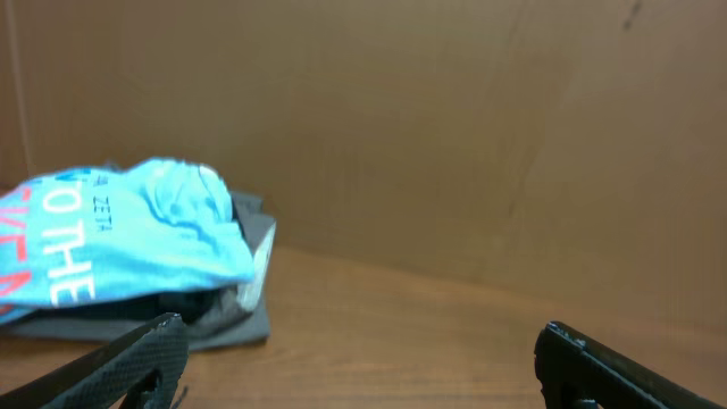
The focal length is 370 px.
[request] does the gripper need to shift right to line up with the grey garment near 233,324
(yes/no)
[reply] no
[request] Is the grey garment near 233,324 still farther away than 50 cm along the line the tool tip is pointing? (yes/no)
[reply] no
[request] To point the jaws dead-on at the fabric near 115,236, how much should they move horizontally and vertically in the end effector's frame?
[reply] You'd move 25.8 cm left and 12.3 cm down.
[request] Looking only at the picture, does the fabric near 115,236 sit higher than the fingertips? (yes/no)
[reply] Yes.
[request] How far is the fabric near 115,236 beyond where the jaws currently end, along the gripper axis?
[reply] 25.3 cm ahead.
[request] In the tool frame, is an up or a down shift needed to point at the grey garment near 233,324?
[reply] Move down.
